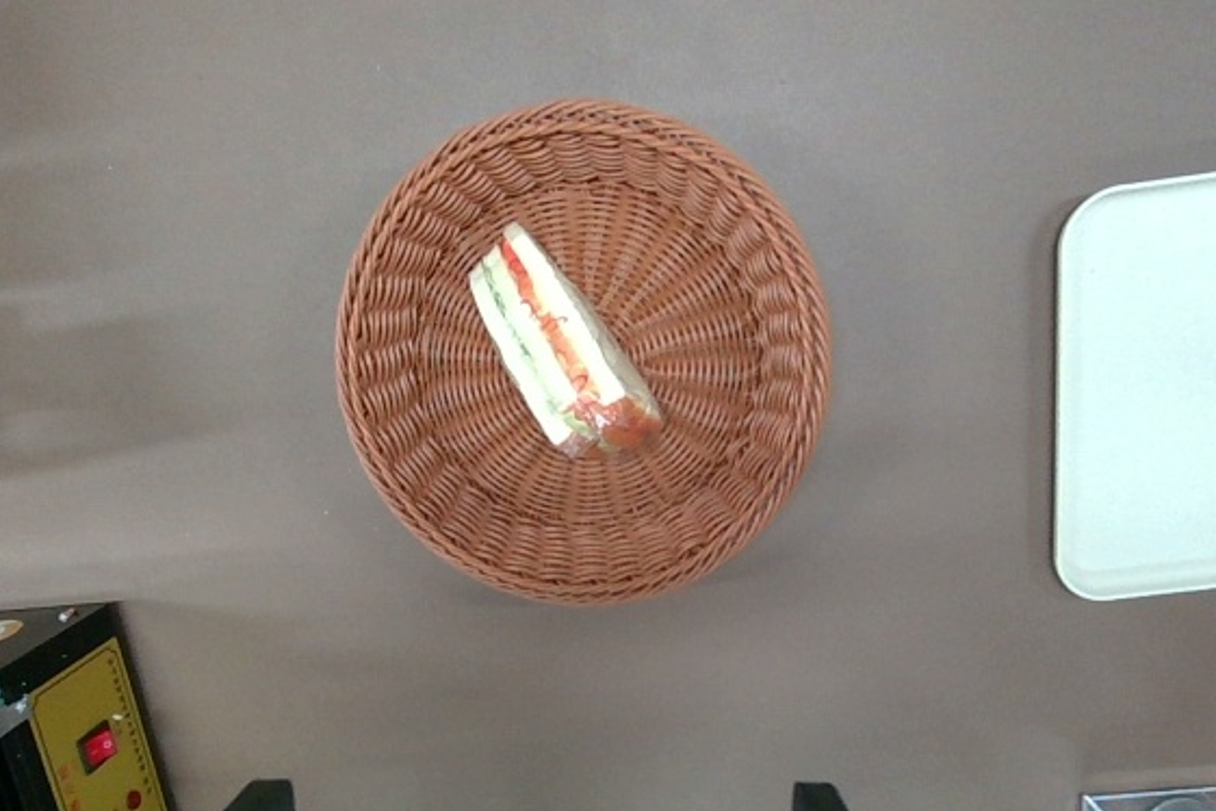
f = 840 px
How far from the camera would you say the yellow button panel at pixel <87, 753> is (inches)? Number only.
=> 22
the depth at the basket at pixel <740, 426> (inches)? Number only.
=> 21
Along the viewing direction, how far away is the tray at pixel <1184, 387> (inches)? Number only.
=> 21
